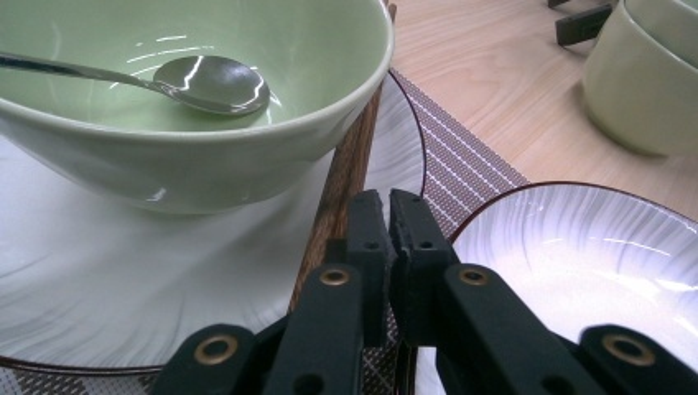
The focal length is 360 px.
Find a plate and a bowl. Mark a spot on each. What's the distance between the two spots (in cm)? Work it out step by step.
Plate: pixel (122, 275), depth ≈ 12.2 cm
Bowl: pixel (637, 79), depth ≈ 21.1 cm
Difference in the image plane ≈ 26.8 cm
Depth difference = 21.1 - 12.2 = 8.9 cm
Straight-line distance = √(difference in the image plane² + depth difference²) = √(26.8² + 8.9²) = 28.2 cm
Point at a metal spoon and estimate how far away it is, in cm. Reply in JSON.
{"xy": [209, 83], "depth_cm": 15.0}
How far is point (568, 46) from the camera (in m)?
0.326
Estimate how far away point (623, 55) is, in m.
0.215
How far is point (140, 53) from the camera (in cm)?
14.6
